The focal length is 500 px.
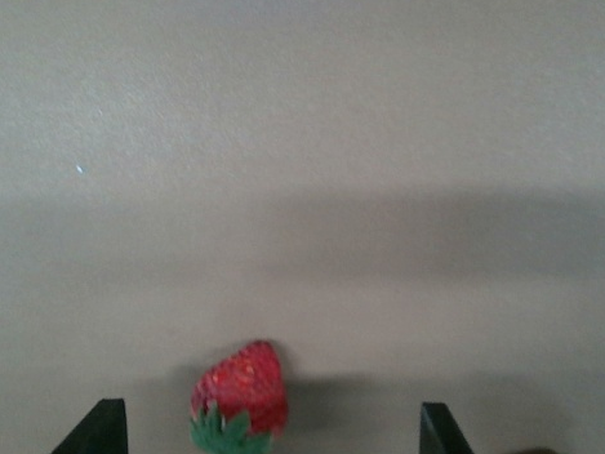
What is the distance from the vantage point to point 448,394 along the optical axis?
17.8 cm

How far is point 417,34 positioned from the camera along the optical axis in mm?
165

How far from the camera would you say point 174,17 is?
169mm

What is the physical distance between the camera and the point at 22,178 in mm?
179

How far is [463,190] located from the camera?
170 millimetres

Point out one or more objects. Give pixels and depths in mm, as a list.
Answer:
- strawberry (239, 403): 156 mm

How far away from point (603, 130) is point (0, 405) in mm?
239

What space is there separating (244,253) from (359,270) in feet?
0.134

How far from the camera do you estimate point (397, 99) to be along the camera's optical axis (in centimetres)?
16.8

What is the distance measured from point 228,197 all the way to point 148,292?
0.149 feet

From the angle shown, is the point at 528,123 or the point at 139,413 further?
the point at 139,413

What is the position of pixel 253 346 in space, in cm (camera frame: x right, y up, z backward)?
(-1.7, -4.2, -17.4)

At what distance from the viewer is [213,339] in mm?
182

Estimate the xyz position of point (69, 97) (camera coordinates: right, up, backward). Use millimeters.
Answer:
(-81, 45, -174)

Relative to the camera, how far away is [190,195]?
0.576 feet

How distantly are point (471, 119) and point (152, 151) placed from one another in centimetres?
11.0
